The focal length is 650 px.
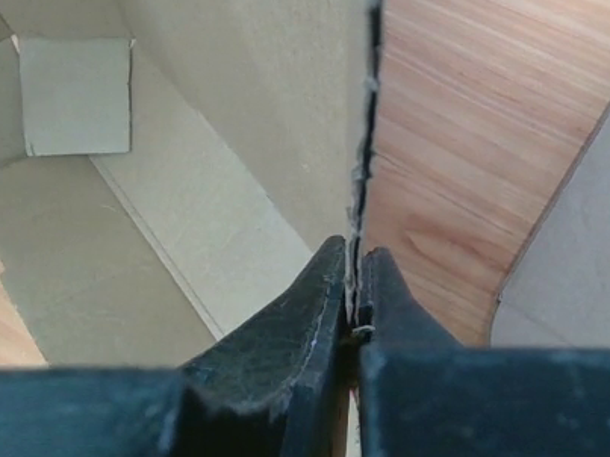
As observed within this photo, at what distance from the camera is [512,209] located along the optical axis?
281 millimetres

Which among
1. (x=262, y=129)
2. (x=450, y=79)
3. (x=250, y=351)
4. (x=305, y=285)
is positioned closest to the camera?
(x=250, y=351)

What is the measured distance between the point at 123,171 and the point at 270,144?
10.3 cm

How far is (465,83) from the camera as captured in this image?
1.003 feet

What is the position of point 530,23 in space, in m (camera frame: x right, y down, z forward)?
(0.113, -0.102, 0.306)

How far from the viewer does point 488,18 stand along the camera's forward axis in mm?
313

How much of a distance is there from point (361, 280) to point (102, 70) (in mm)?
255

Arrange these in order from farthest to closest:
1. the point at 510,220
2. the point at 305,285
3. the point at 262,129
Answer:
the point at 510,220, the point at 262,129, the point at 305,285

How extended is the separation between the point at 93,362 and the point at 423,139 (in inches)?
6.91

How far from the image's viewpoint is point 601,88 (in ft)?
0.942

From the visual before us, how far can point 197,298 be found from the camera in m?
0.301

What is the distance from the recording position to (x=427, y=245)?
0.286 metres

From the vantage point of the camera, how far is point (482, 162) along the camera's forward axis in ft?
0.956

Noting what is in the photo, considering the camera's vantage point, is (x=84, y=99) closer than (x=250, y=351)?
No

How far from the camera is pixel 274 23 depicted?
0.182 metres

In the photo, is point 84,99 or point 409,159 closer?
point 409,159

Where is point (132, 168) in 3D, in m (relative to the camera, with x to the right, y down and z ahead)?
(-0.082, -0.030, 0.326)

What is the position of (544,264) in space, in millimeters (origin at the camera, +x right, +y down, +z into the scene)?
(97, 15, 254)

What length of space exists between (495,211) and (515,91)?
0.201 ft

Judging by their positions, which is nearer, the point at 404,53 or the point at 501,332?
the point at 501,332

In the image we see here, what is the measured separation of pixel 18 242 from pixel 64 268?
27 mm

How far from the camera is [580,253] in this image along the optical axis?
0.252 meters
